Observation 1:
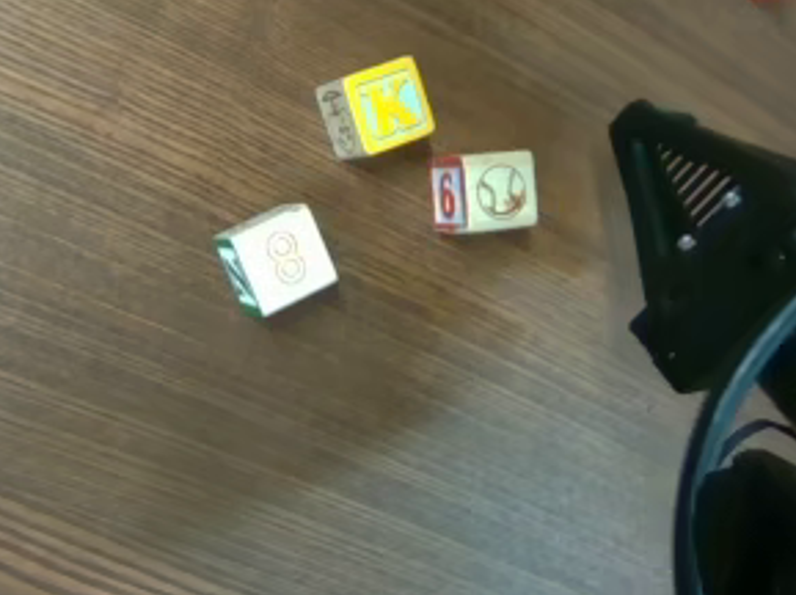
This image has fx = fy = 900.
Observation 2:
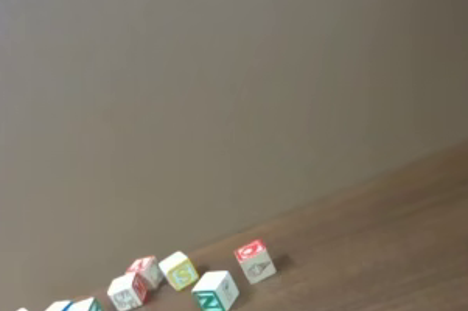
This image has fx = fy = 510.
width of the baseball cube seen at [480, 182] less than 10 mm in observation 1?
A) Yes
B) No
B) No
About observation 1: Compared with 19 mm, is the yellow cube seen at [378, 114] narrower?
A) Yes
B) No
B) No
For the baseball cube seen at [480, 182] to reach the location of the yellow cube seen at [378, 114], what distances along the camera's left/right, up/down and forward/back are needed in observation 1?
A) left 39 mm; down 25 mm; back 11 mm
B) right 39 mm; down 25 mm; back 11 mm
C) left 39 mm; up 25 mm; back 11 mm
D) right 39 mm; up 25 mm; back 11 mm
C) left 39 mm; up 25 mm; back 11 mm
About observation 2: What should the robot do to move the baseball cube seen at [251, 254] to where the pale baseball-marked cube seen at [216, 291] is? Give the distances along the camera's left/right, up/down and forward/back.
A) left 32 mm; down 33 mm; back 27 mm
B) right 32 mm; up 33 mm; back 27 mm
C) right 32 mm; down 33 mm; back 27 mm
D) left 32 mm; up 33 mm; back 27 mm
A) left 32 mm; down 33 mm; back 27 mm
